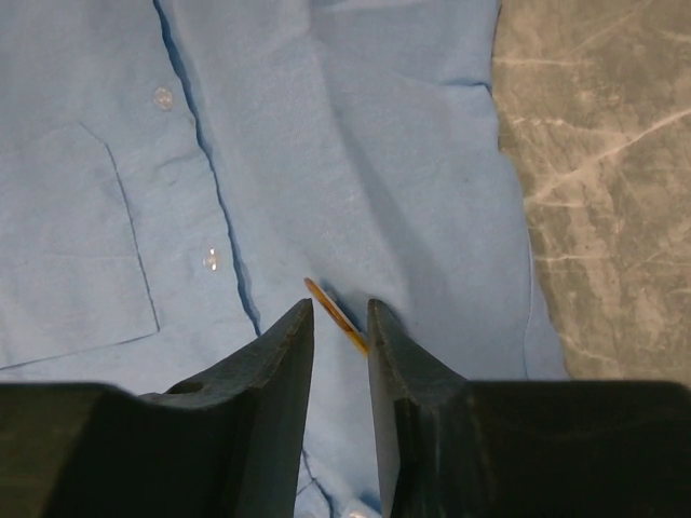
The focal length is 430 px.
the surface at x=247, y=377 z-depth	0.08 m.
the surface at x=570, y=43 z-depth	0.18 m.
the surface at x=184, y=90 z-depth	0.22 m.
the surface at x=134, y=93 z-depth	0.23 m.
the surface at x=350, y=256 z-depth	0.17 m.
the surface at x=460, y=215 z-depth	0.17 m.
